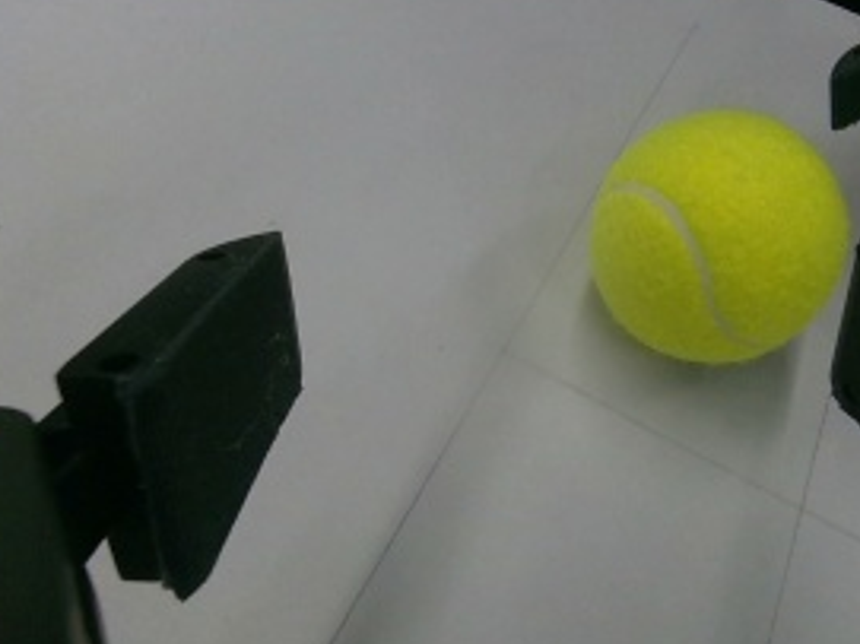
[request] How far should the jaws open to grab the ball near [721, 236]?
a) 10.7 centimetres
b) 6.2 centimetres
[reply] b)
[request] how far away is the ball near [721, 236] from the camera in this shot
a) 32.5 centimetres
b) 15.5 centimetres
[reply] b)
